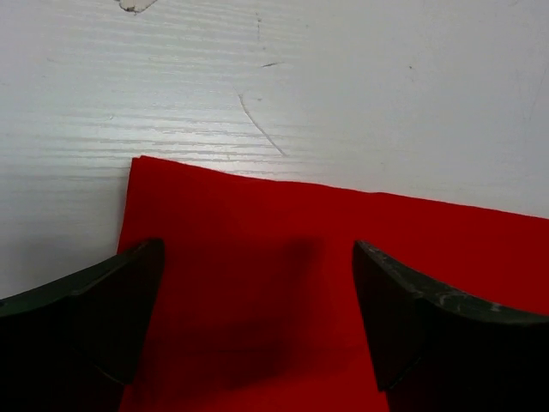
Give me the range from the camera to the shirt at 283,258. About 17.6 centimeters.
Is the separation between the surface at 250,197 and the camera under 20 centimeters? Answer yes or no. Yes.
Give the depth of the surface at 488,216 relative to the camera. About 22.8 centimeters.
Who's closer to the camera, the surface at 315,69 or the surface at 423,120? The surface at 315,69.
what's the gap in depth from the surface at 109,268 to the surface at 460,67 About 11.2 centimeters.
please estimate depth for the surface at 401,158 About 20.6 centimeters.
